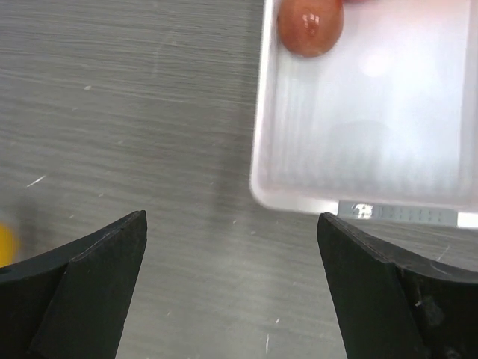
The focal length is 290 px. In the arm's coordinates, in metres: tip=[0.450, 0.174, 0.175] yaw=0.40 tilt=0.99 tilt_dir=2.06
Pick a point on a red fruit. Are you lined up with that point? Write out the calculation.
Red fruit: pixel (309, 24)
Where the gripper would land if it went straight down: (252, 216)
Error right in the image ≈ 0.054 m
Error up in the image ≈ 0.162 m
Image right, in the arm's axes = (cos(yaw), sin(yaw)) = (cos(0.40), sin(0.40)) = (0.921, 0.389)
Image up, in the arm's axes = (-sin(yaw), cos(yaw)) = (-0.389, 0.921)
Move = error right × image right + error up × image up = 0.054 × (0.921, 0.389) + 0.162 × (-0.389, 0.921) = (-0.013, 0.170) m
Goal = tip + move = (0.450, 0.174) + (-0.013, 0.170) = (0.437, 0.344) m
Distance to move = √((-0.013)² + 0.170²) = 0.170 m
Lined up (within 0.02 m)? 0.170 ≥ 0.02, so no
